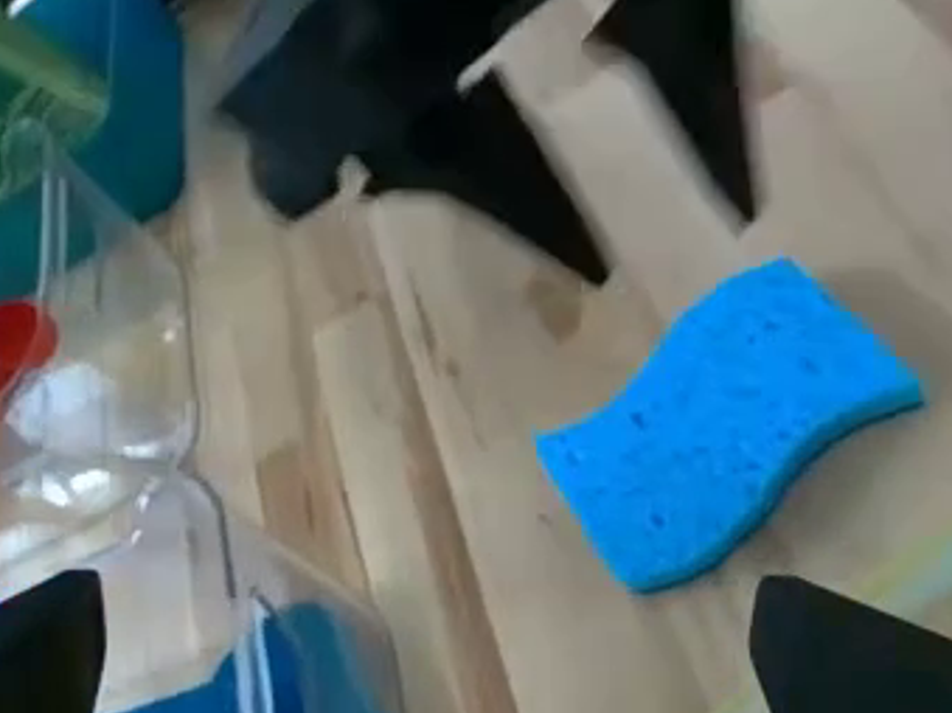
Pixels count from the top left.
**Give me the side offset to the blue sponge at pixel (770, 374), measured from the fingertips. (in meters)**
right: 0.12 m

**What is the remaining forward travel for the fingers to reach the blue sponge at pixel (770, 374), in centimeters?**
around 18 cm

